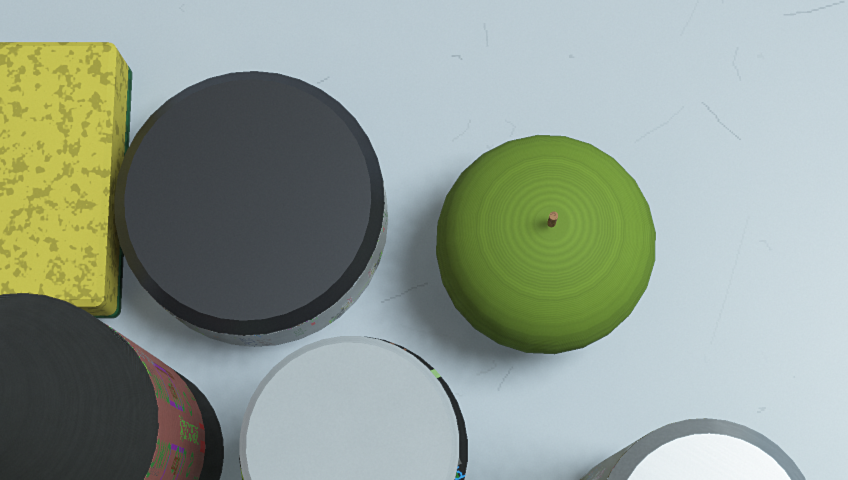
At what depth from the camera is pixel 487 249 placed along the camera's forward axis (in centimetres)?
45.7

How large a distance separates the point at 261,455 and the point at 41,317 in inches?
2.76

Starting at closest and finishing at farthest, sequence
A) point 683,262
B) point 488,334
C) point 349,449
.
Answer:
point 349,449 → point 488,334 → point 683,262

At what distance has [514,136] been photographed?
523 millimetres

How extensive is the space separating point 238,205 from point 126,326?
0.06 metres

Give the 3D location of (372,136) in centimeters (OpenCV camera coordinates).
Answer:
(-1.7, -3.5, 52.4)

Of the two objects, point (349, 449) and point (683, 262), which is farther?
point (683, 262)

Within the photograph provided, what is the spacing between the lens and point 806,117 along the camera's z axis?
1.716 ft

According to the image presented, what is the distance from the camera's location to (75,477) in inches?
13.77

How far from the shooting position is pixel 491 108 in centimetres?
52.5

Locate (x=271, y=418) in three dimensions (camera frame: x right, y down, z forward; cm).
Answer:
(-3.9, 4.5, 39.5)

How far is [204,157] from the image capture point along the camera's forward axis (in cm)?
48.7

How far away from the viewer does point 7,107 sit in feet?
1.64

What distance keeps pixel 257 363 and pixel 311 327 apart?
0.03 metres

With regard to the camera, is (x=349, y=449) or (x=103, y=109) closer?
(x=349, y=449)

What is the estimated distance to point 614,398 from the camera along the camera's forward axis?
0.51 m

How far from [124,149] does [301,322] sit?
0.301ft

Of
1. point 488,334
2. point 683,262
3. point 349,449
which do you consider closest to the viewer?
point 349,449

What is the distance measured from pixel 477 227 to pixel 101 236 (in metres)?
0.12

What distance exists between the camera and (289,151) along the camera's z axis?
487 millimetres

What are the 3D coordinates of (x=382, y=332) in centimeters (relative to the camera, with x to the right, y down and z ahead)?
(-1.4, 3.0, 51.1)
